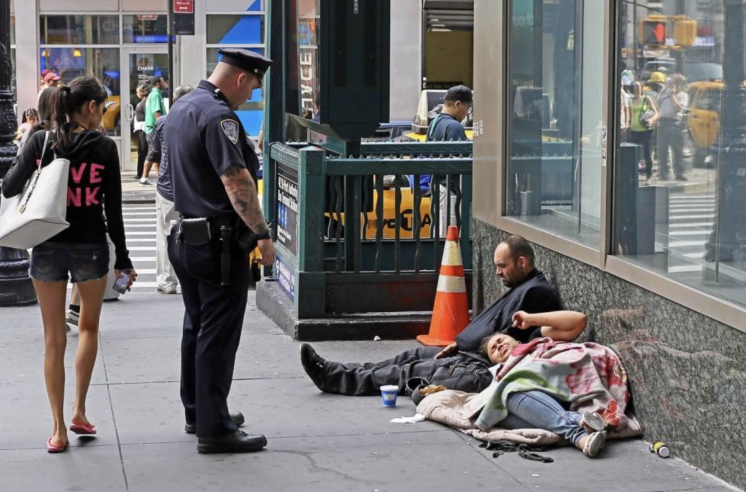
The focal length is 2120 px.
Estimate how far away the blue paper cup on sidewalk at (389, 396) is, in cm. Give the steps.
Endpoints: (389, 385), (389, 407)
Real size ≈ 12.0 cm
Size in the image = 407 − 385 = 22 px
Depth = focal length × real size ÷ size in the image = 2120 × 12.0 ÷ 22 = 1156.4 cm
